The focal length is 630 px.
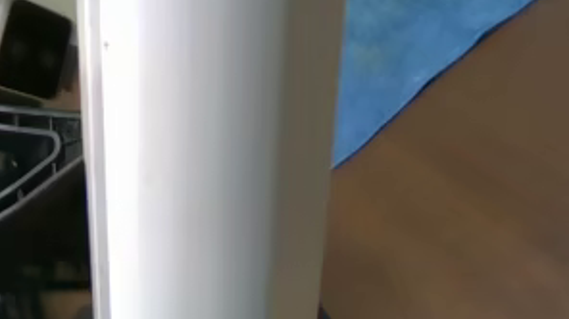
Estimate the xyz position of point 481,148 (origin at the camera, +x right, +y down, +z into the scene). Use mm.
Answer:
(132, -8, 451)

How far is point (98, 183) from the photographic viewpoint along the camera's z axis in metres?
0.062

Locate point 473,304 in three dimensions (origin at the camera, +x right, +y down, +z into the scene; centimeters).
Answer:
(10.7, 8.3, 38.6)

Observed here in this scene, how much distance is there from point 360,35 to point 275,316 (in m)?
0.538

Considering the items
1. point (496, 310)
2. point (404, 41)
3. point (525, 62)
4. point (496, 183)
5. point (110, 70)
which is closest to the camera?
point (110, 70)

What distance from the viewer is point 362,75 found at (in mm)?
546

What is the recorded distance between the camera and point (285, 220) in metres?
0.062

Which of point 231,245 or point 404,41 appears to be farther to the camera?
point 404,41

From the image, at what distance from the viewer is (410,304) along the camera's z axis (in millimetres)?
401

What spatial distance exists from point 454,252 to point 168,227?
1.228 ft

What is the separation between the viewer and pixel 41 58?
0.276 meters

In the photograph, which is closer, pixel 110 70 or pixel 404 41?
pixel 110 70

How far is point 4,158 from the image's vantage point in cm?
20.8

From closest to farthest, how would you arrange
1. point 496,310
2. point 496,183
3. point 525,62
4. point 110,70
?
point 110,70
point 496,310
point 496,183
point 525,62

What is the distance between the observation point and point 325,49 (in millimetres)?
62

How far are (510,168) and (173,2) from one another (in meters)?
0.412

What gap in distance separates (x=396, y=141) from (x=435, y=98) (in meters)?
0.046

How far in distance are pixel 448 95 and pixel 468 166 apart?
0.233 ft

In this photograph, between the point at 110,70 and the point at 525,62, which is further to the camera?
the point at 525,62

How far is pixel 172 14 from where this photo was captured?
0.052 metres

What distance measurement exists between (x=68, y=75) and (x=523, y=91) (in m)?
0.325

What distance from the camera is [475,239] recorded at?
1.351 feet

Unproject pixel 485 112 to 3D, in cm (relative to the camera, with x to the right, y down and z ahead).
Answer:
(14.1, -3.5, 47.1)
